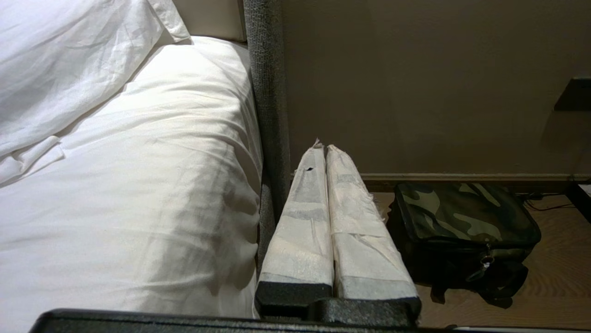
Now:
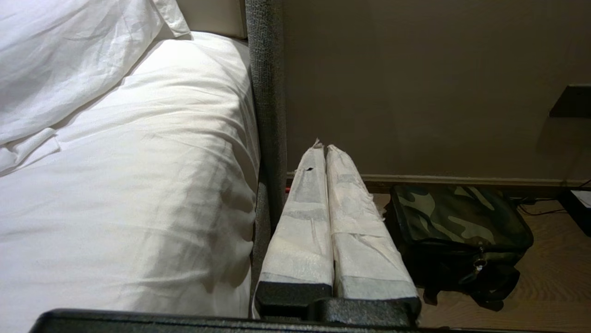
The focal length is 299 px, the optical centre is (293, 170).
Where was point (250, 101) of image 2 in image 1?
[252, 104]
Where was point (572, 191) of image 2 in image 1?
[580, 185]
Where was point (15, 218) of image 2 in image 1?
[22, 226]
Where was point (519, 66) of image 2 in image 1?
[521, 60]
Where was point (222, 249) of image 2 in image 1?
[226, 252]
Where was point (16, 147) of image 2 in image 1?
[22, 155]
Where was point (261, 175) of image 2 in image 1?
[264, 177]
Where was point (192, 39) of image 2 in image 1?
[192, 43]
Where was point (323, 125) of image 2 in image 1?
[326, 125]
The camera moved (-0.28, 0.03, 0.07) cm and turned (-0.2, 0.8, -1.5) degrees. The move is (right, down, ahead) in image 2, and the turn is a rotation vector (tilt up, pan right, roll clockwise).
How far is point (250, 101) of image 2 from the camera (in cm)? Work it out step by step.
In image 1: (252, 104)
Lens distortion: small
Corrected for the turn = (252, 104) rotated by (0.2, -0.8, 1.5) degrees = (249, 102)
Disparity in x = 249 - 250 = -1 px, too small to triangulate
Depth ≈ 51.5 cm
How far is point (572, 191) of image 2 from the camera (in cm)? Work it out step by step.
In image 1: (580, 185)
Lens distortion: small
Corrected for the turn = (580, 185) rotated by (0.2, -0.8, 1.5) degrees = (572, 191)
Disparity in x = 572 - 572 = 0 px, too small to triangulate
Depth ≈ 96.2 cm
